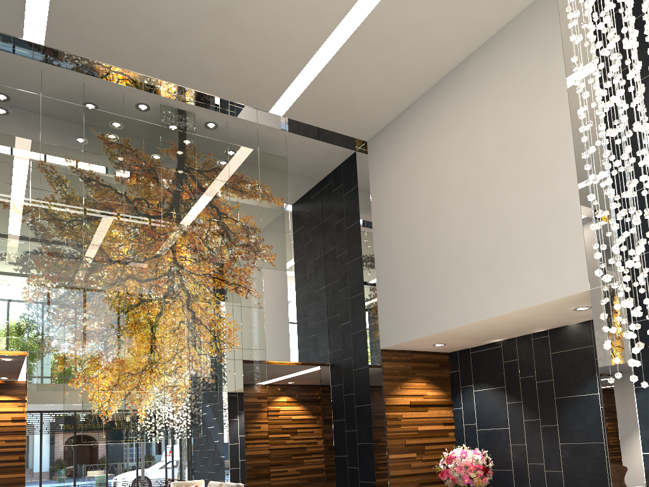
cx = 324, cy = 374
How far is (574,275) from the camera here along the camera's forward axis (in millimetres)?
5183

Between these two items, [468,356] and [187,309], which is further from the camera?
[468,356]

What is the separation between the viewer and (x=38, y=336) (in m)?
5.91

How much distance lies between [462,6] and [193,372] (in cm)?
499

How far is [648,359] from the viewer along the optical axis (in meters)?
4.58

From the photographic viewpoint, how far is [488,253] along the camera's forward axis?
6.09 meters

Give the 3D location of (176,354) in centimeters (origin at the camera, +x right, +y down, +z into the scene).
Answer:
(-181, -25, 667)

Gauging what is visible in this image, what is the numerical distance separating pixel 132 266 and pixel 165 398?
1.63 m

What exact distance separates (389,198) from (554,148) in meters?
2.65

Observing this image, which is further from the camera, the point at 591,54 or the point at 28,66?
the point at 28,66

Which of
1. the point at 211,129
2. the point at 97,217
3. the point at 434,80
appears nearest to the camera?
the point at 97,217

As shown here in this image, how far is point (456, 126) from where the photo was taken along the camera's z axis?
6.56 meters

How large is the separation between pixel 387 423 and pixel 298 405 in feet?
14.6

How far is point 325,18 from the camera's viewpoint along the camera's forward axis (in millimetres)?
5735

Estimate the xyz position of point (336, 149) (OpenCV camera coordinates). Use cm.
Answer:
(19, -343, 832)

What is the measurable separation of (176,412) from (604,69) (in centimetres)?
563

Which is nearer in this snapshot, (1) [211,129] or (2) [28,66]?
(2) [28,66]

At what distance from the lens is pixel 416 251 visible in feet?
23.4

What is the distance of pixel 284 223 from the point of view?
7.72m

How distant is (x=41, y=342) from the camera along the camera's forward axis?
19.4ft

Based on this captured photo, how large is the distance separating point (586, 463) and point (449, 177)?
3.78 m

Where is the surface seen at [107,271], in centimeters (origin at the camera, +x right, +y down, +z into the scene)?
(-253, -121, 638)

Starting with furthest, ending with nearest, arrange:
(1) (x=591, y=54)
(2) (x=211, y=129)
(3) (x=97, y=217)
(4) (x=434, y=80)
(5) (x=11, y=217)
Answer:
(2) (x=211, y=129), (4) (x=434, y=80), (3) (x=97, y=217), (5) (x=11, y=217), (1) (x=591, y=54)
